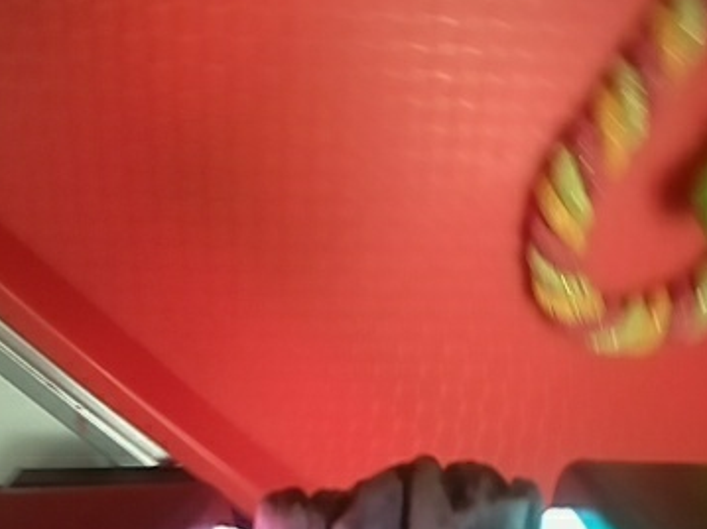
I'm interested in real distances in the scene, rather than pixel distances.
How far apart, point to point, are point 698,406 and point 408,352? 12.6cm.
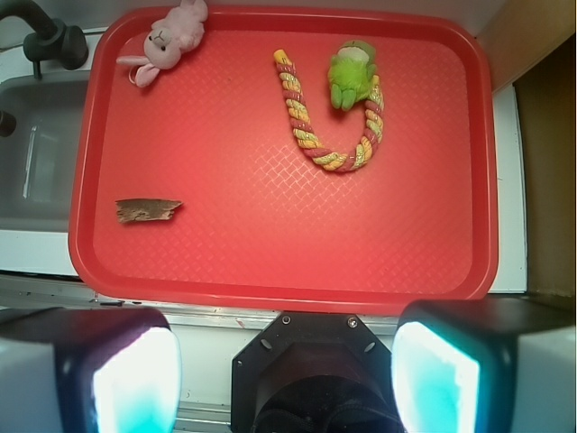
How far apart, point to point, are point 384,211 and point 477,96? 15.8cm.
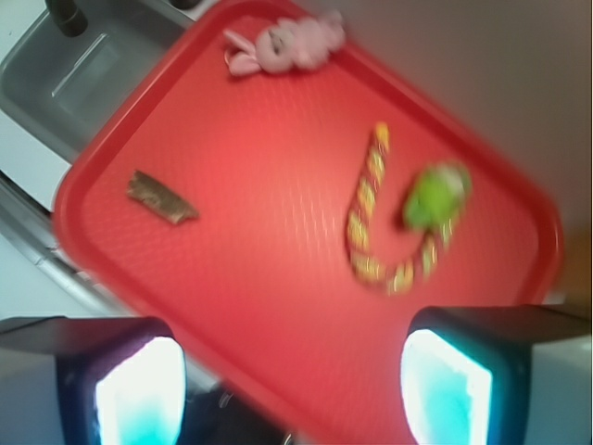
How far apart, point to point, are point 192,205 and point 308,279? 12.2cm.
